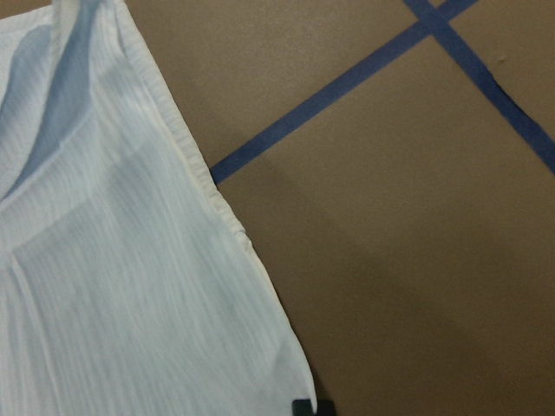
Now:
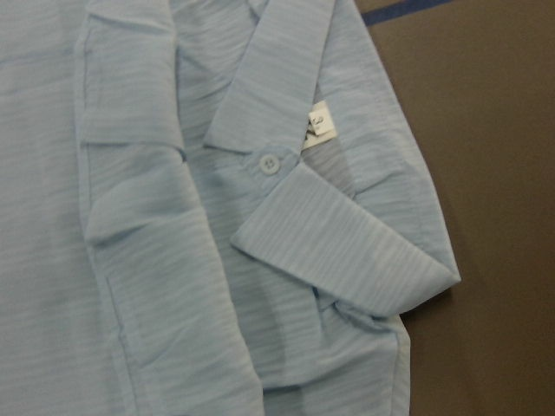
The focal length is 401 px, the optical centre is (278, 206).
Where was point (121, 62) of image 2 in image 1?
out of view
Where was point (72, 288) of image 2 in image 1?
out of view
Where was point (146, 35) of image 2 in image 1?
out of view
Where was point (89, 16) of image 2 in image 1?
out of view
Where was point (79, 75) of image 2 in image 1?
out of view
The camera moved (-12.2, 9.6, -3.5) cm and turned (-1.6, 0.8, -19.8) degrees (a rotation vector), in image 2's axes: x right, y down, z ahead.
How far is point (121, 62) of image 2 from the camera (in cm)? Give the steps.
In image 1: out of view, so can't triangulate
Depth by eye ≈ 26.5 cm
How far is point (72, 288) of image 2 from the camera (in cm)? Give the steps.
In image 1: out of view, so can't triangulate
Depth by eye ≈ 24.0 cm
